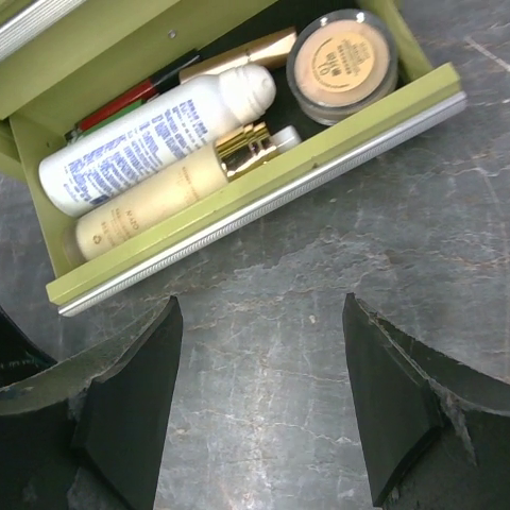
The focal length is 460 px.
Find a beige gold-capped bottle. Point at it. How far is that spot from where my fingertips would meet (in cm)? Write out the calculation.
Where the fingertips would meet: pixel (261, 308), depth ≈ 15.0 cm
Beige gold-capped bottle: pixel (194, 177), depth ≈ 25.8 cm
Forward = object depth − fingertip depth = 25.8 − 15.0 = 10.8 cm
Right of the fingertips ≈ -3.9 cm
Down from the fingertips ≈ -6.1 cm
Distance = √(forward² + right² + down²) = √(10.8² + (-3.9)² + (-6.1)²) = 13.0 cm
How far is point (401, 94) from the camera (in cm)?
21.5
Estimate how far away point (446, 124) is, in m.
0.27
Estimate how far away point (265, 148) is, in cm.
25.4
